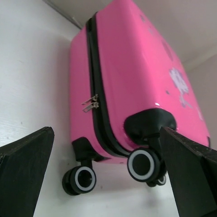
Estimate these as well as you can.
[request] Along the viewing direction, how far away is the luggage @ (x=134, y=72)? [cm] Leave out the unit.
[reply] 33.0
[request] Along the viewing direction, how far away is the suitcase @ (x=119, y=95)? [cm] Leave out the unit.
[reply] 33.9
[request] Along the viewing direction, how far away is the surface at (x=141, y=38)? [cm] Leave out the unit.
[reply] 36.4
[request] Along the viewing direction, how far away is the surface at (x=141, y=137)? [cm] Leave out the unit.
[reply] 30.1
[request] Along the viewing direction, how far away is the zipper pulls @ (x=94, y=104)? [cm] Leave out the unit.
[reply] 37.0
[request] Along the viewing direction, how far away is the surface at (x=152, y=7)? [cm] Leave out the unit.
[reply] 64.1
